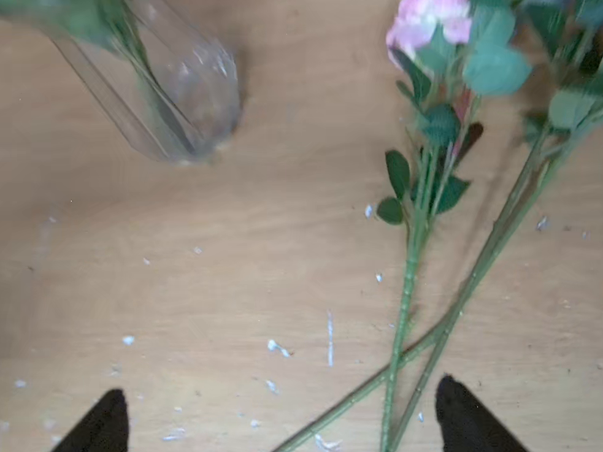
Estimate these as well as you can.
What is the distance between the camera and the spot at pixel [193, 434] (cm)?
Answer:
Approximately 29.8 cm.
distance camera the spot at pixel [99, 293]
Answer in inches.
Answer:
Approximately 13.7 in.
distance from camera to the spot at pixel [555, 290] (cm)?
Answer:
Approximately 26.7 cm.
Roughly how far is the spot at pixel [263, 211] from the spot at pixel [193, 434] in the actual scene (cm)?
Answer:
Approximately 15.5 cm.
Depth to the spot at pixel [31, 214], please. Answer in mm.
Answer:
Approximately 389 mm.
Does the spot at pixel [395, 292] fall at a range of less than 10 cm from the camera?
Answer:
No.
